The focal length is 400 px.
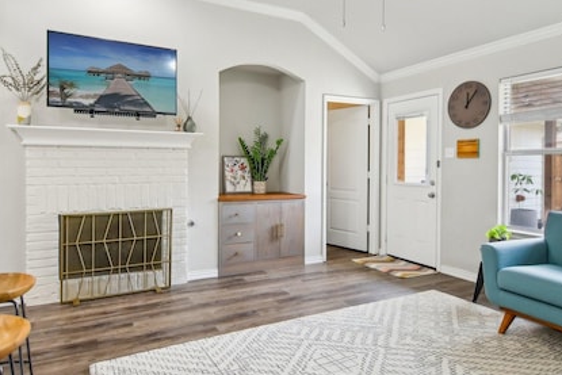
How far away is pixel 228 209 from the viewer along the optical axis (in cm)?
440

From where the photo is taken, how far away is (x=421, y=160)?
4.91m

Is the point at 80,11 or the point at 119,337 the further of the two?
the point at 80,11

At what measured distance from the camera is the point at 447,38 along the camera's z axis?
13.8 feet

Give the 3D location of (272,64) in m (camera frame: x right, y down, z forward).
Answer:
(-0.10, -1.45, 4.60)

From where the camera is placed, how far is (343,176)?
231 inches

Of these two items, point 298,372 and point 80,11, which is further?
point 80,11

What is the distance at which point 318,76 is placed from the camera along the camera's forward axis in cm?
492

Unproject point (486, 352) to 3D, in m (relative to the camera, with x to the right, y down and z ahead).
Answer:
(1.34, 1.07, 2.68)

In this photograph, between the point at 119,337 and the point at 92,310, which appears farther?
the point at 92,310

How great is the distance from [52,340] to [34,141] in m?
1.64

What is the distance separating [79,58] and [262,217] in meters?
2.46

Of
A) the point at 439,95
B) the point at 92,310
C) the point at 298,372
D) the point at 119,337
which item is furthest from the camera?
the point at 439,95

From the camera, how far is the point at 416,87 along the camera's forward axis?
16.1 ft

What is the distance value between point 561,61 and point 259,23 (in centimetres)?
298

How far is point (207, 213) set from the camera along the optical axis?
169 inches

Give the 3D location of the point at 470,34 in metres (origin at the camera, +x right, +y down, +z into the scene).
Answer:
(1.92, -1.56, 4.03)

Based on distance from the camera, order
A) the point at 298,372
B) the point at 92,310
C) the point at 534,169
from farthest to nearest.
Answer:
the point at 534,169 > the point at 92,310 > the point at 298,372

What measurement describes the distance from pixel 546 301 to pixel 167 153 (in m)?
3.32

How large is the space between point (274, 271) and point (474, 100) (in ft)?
9.39

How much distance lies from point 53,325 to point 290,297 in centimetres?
195

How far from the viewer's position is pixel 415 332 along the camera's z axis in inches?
117
